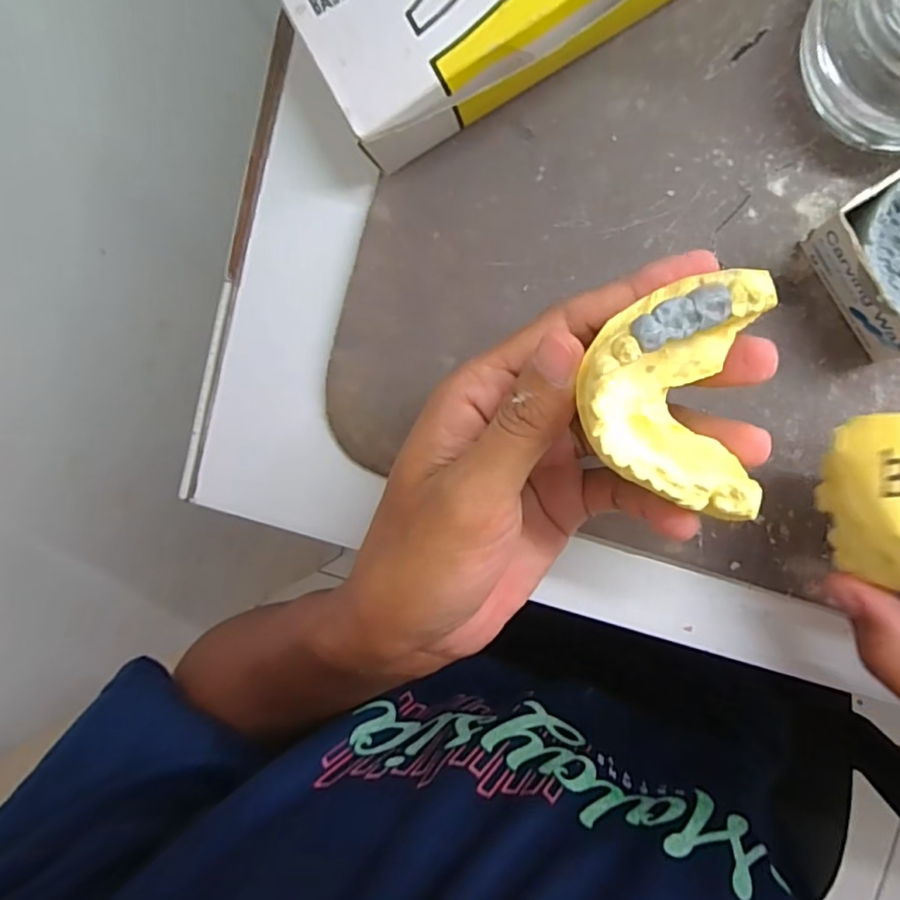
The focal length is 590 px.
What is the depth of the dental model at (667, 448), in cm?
15.6
